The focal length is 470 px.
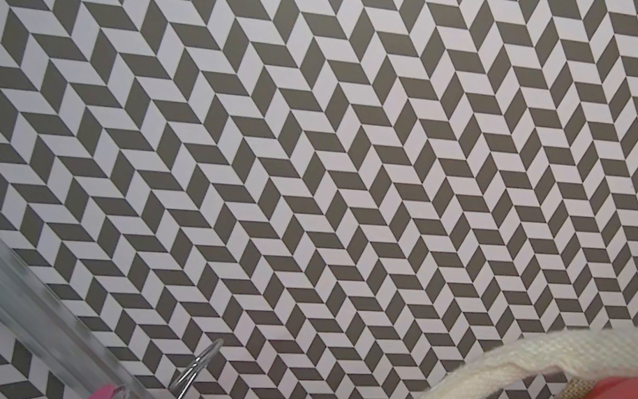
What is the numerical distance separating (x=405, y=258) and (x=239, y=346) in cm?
19.7

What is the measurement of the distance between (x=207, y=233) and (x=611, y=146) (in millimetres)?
401

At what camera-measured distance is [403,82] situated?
0.42 m

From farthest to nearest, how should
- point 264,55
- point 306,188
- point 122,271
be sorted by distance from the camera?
point 122,271, point 306,188, point 264,55

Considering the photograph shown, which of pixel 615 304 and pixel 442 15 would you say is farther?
pixel 615 304

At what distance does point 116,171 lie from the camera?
1.559 feet

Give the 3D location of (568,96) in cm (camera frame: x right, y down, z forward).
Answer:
(23.3, -9.1, 40.0)

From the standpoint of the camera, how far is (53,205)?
1.613 ft

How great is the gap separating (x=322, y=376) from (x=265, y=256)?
0.480 feet

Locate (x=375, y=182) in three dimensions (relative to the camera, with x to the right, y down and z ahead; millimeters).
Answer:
(58, -14, 450)

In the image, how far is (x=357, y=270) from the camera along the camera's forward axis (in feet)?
1.58

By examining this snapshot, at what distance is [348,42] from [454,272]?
23.5cm

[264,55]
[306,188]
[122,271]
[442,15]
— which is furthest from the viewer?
[122,271]

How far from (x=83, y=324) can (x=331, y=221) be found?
0.857 feet

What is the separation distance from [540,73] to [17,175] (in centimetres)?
46.8

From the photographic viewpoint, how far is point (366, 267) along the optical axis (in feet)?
1.57

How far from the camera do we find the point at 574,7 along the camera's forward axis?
37.6 centimetres

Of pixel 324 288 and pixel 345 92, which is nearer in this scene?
pixel 345 92

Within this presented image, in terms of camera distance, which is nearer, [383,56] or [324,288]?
[383,56]

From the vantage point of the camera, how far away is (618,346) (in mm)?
80

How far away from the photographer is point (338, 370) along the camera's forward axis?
520mm

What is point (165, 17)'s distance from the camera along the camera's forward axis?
16.80 inches

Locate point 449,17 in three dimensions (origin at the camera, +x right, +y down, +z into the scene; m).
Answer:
(0.115, -0.147, 0.395)
